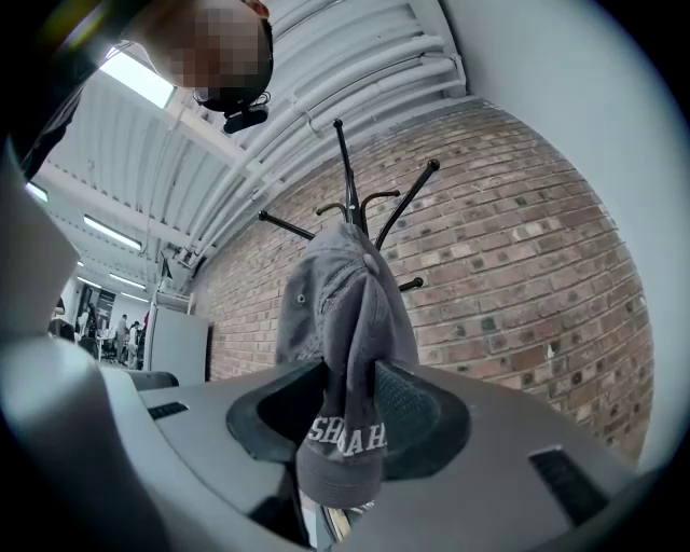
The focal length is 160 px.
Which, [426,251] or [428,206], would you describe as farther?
[428,206]

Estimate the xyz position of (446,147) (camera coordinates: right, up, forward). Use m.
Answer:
(0.489, 0.635, 0.595)

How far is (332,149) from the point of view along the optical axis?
107.3 centimetres

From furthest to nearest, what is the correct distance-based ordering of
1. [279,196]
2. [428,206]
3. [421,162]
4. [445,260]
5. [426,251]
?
[279,196], [421,162], [428,206], [426,251], [445,260]

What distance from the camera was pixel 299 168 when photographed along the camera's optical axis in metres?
1.182

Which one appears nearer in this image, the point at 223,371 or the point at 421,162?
the point at 421,162

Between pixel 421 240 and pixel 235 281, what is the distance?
1.414 m

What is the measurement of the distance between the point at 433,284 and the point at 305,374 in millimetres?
487

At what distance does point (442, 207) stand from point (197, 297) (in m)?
3.097

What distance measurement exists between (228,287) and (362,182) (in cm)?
142.2

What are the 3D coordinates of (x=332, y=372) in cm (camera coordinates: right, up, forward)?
(-0.9, -6.2, 9.6)

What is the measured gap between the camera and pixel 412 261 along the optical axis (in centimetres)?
52.8

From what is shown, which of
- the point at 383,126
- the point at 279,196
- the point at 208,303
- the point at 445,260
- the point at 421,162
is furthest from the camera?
the point at 208,303

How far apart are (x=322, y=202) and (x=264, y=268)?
57.7 cm

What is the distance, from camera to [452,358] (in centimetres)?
37.4

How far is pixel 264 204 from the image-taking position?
1.434 metres

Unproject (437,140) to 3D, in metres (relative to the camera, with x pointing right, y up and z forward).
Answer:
(0.472, 0.713, 0.637)

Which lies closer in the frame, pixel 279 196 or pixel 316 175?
pixel 316 175

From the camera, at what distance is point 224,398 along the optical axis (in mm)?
45

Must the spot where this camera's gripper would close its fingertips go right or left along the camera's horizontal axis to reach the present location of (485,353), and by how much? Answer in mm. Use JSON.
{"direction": "right", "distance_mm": 378}

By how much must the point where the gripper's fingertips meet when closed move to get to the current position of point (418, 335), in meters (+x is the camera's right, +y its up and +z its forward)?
(0.220, -0.124, 0.336)

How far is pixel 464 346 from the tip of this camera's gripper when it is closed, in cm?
44.2

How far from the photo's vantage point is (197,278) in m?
2.365

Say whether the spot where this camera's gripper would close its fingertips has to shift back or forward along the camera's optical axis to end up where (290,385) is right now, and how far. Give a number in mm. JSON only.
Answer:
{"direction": "back", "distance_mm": 40}

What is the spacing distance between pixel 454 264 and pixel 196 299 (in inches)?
122.31

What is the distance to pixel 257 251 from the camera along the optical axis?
1.169 metres

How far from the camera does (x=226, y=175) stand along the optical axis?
41.17 inches
